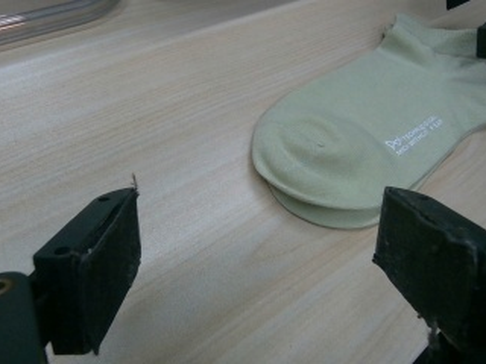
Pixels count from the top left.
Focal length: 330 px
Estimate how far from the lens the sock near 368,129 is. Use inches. 7.3
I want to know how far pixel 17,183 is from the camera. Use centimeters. 12.8
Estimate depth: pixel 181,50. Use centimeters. 18.6
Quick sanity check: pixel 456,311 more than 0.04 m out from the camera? Yes.
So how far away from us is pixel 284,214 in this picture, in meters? 0.147
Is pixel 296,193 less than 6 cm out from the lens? No.
